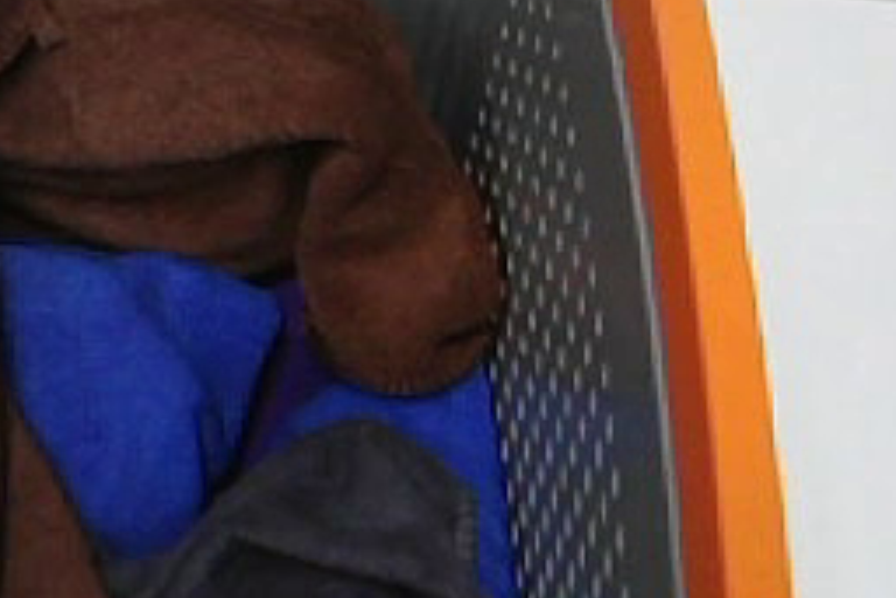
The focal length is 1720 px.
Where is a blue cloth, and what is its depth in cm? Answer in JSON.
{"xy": [134, 354], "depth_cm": 36.2}
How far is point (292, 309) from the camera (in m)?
0.408
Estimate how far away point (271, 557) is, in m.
0.346
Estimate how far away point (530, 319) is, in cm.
36.0
